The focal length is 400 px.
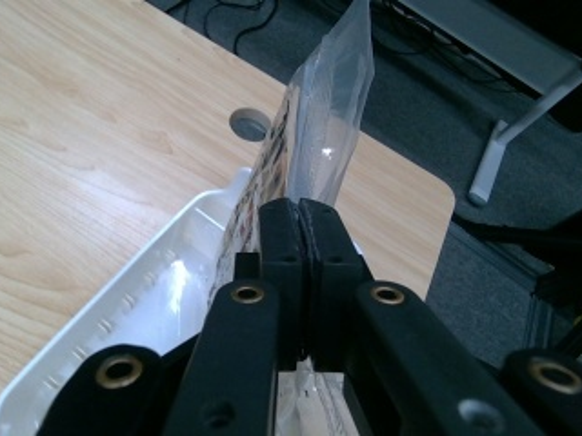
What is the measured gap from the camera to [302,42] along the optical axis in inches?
60.63

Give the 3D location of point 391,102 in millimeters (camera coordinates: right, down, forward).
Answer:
(379, -438, 1531)

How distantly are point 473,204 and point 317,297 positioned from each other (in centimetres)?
145.8

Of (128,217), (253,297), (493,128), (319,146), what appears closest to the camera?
(253,297)

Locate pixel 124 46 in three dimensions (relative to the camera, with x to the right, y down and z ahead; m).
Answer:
(-0.193, -0.199, 0.442)

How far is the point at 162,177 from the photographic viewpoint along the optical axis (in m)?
0.38

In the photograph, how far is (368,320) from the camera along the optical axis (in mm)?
68

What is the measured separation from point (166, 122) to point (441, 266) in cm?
102.8

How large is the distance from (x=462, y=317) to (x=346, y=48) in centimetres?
117.6

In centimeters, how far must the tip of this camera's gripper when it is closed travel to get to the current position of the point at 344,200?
32.7

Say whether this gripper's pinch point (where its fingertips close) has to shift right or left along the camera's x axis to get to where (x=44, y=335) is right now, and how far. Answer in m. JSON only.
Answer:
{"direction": "left", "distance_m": 0.185}

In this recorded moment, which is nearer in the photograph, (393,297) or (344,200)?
(393,297)

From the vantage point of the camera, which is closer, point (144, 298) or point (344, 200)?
point (144, 298)

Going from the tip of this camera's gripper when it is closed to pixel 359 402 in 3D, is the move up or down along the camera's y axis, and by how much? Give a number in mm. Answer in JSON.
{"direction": "down", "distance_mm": 27}

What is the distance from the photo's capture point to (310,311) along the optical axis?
85 mm

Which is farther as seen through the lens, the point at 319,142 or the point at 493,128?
the point at 493,128

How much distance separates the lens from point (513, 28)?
1.35 m

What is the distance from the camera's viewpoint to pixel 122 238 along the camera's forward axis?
13.21 inches

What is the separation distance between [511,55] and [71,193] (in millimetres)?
1529

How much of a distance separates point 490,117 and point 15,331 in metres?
1.80

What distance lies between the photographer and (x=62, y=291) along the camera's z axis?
0.30 m

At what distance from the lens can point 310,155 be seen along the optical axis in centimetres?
12.8

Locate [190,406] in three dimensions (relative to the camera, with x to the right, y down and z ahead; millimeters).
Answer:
(-13, 24, 49)

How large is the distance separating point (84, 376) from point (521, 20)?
64.19 inches

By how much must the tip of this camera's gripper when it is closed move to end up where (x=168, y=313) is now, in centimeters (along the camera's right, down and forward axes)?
(-10.1, 7.3, 20.7)

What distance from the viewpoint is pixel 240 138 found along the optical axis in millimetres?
429

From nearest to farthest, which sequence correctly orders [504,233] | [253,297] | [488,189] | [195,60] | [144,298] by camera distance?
[253,297] < [144,298] < [195,60] < [504,233] < [488,189]
